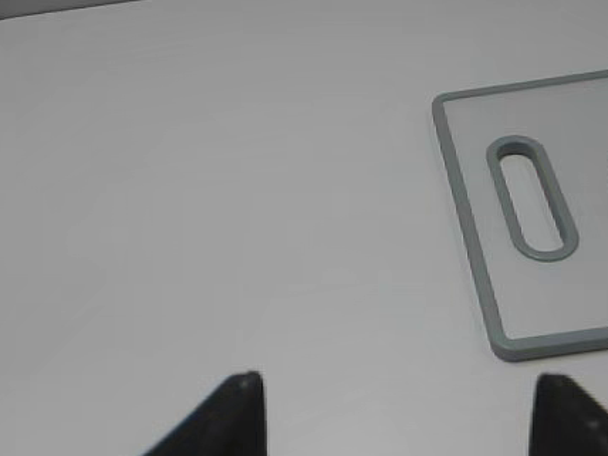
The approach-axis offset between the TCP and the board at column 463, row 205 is 32.3 cm.
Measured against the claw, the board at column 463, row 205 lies right.
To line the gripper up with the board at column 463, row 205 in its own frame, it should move 4.7 cm right and 6.2 cm down.
